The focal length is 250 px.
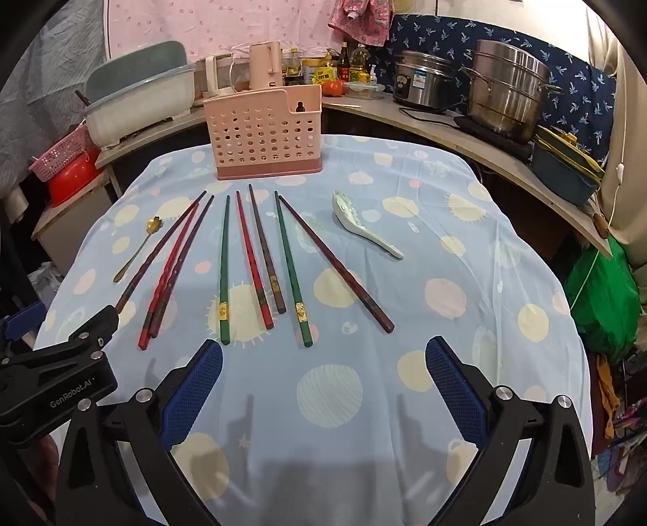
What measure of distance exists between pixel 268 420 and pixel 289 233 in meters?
0.20

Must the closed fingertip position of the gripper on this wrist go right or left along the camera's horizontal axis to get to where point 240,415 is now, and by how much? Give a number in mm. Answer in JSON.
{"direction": "left", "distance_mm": 63}

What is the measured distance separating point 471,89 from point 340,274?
0.82m

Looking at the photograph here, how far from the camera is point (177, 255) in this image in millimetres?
265

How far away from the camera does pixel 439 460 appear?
12.7cm

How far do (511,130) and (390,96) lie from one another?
734mm

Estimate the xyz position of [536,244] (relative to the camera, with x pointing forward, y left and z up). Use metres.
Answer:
(0.546, -0.627, 0.081)

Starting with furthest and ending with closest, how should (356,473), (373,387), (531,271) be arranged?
(531,271), (373,387), (356,473)

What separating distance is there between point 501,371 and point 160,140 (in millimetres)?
920

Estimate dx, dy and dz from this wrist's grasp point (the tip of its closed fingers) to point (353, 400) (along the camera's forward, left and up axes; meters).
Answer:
(0.034, -0.019, -0.055)

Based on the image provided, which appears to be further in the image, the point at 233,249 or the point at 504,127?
the point at 504,127

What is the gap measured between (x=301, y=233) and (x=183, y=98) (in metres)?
0.73

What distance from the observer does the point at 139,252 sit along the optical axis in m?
0.27

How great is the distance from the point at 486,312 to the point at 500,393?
0.592ft

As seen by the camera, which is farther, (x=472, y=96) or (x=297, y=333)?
(x=472, y=96)

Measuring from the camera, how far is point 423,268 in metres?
0.25

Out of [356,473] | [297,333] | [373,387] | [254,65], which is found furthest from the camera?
[254,65]

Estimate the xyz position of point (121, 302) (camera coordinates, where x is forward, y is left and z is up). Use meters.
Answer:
(0.212, 0.229, -0.034)

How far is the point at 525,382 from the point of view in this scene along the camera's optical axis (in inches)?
6.25

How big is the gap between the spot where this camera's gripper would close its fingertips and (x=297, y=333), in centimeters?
8.0

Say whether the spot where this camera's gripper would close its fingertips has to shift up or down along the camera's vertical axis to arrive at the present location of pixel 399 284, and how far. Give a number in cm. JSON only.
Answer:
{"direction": "up", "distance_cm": 2.5}

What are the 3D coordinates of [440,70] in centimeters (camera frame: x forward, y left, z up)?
(66.6, -45.3, 79.1)

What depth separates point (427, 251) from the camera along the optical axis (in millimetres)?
269

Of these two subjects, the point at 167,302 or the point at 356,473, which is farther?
the point at 167,302

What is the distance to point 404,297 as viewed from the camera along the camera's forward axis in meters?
0.23

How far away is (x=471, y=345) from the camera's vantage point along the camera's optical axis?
0.19 meters

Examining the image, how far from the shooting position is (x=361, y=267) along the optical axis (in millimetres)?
254
